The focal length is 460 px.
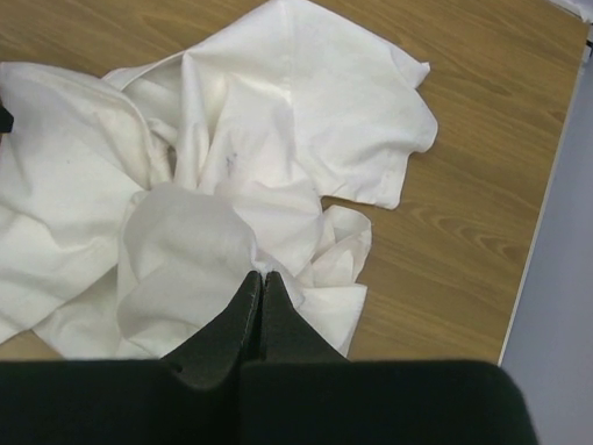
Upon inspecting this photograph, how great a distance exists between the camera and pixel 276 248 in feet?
1.159

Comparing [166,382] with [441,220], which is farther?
[441,220]

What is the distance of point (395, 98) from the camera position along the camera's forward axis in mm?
409

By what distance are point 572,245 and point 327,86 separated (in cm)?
31.7

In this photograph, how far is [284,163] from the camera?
0.384m

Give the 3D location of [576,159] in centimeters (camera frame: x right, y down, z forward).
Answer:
(32.4, -7.3, 53.4)

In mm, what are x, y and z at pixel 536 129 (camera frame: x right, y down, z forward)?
(261, -101, 501)

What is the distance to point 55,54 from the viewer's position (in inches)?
15.14

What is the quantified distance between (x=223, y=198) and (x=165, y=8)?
20.1 centimetres

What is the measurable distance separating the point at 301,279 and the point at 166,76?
0.695 ft

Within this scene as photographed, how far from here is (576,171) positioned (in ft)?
1.723

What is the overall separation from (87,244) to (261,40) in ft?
0.691

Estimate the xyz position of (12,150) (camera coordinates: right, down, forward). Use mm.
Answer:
(-217, -55, 338)

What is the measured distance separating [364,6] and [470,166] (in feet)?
0.645

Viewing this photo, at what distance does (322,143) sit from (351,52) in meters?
0.081

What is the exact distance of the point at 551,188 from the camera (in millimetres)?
541

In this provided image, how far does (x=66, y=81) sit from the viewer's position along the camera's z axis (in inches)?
14.12

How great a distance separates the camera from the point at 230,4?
0.429 meters

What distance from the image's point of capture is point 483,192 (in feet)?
1.557

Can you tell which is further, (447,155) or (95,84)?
(447,155)

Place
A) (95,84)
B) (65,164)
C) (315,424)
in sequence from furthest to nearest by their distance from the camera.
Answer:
(95,84) → (65,164) → (315,424)

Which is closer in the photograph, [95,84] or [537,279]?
[95,84]

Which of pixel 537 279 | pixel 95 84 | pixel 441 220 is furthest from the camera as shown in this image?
pixel 537 279
